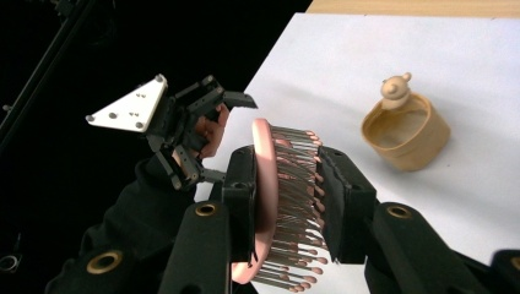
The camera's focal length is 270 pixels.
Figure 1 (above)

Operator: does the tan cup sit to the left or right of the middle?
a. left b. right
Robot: b
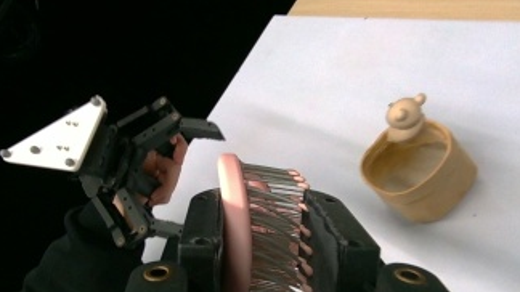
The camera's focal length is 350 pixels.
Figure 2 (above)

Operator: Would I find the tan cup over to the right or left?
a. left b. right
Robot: b
